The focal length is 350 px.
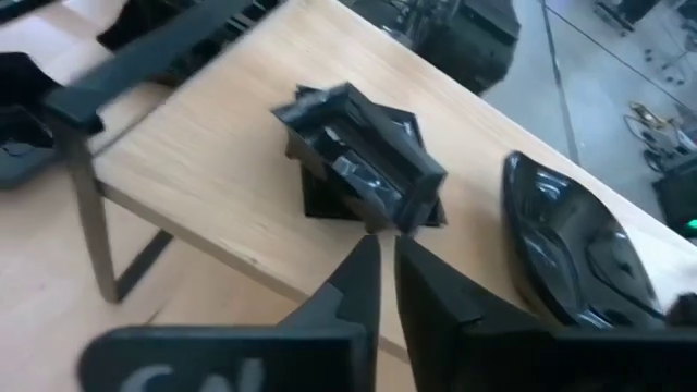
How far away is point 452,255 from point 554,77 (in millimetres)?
3427

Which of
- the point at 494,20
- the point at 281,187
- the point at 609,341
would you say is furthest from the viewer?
the point at 494,20

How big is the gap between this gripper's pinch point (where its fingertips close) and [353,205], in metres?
0.034

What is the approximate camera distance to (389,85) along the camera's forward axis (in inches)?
8.57

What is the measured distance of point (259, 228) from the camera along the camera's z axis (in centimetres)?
13.4

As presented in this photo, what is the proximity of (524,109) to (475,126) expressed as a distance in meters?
2.544

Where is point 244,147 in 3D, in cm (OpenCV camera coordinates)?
(-4.3, -1.9, 14.9)

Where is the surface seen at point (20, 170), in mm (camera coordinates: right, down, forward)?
(-218, -15, 235)

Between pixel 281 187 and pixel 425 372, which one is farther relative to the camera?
pixel 281 187

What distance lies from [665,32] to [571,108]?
3.174 m

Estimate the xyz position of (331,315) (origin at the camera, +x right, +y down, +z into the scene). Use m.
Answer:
(-0.003, 0.021, 0.060)

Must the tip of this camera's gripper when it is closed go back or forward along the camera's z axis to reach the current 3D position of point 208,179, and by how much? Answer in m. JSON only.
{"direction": "forward", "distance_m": 0.025}

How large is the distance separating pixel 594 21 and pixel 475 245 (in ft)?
16.246

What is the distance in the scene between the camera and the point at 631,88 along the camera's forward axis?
3.630 m

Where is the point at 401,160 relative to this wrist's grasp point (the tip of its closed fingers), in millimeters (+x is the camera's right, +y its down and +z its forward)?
(9, -30, 19)

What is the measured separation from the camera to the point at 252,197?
13.9 centimetres

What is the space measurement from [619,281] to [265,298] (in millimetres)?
218

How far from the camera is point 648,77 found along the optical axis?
3775 millimetres

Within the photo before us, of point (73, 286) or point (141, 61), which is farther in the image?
point (73, 286)

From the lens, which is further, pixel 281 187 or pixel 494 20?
pixel 494 20

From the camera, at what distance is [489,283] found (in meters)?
0.171

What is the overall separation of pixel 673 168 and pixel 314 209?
3675 mm

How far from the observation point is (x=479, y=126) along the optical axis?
236 millimetres

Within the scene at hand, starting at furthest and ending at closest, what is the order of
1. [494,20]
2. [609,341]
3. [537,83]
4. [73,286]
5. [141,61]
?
1. [537,83]
2. [494,20]
3. [73,286]
4. [141,61]
5. [609,341]

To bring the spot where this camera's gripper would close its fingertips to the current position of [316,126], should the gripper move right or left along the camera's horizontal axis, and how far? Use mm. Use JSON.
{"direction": "left", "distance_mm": 22}

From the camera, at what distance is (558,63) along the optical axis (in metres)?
3.150

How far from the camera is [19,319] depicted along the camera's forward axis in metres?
0.202
